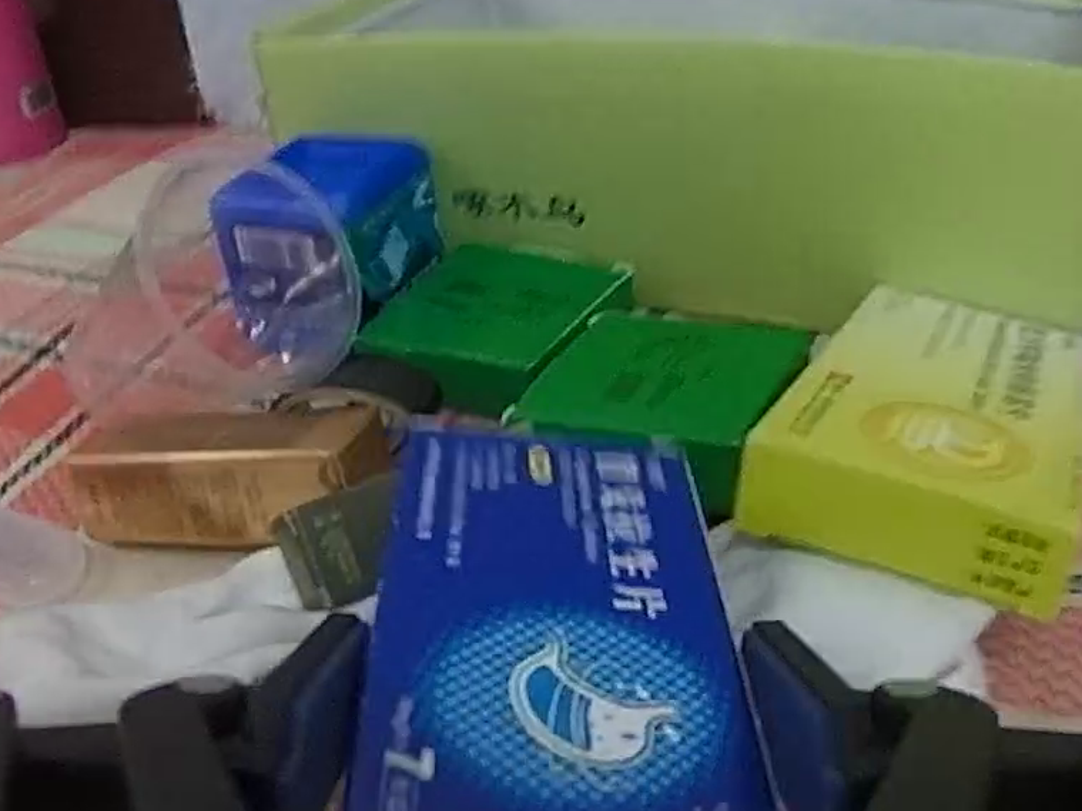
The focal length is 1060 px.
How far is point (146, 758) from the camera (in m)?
0.08
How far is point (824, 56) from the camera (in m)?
0.26
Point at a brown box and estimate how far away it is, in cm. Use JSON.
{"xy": [164, 476], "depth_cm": 25.6}
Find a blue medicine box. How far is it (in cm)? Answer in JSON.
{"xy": [560, 760], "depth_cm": 11.0}
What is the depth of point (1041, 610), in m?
0.18
